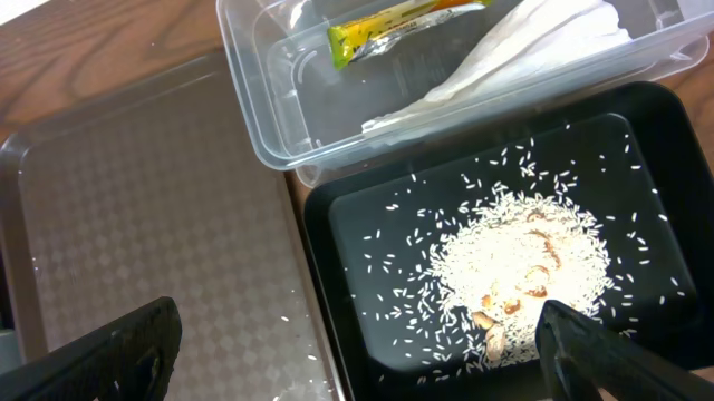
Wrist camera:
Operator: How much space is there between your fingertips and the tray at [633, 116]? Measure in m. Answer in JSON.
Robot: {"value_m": 0.291}
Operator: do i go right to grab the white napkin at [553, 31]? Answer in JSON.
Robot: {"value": true}
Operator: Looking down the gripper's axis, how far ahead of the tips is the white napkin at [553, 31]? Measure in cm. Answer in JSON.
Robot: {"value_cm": 23.1}
